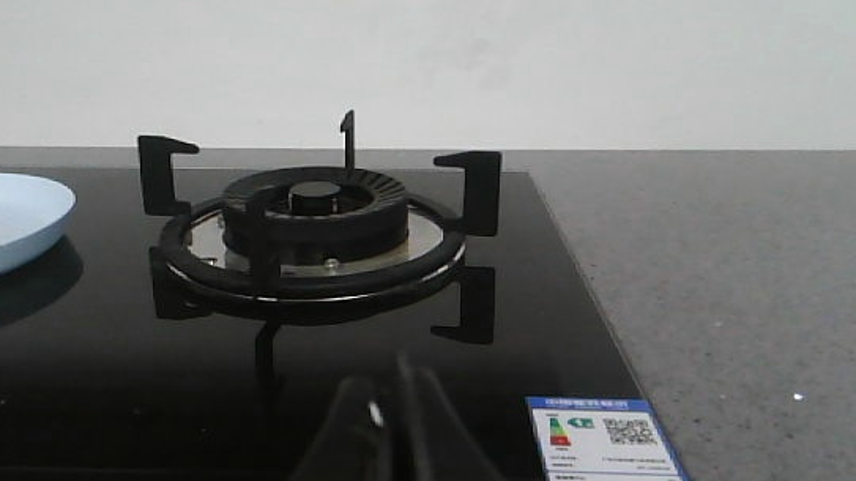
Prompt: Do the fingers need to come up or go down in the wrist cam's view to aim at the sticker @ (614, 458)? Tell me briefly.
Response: For pointing at the sticker @ (614, 458), the required shift in the wrist image is down.

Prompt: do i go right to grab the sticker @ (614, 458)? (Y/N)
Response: Y

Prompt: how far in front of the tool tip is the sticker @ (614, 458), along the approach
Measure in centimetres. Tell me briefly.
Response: Measured along the approach axis, the fingertips are short of the sticker @ (614, 458) by 12.4 cm.

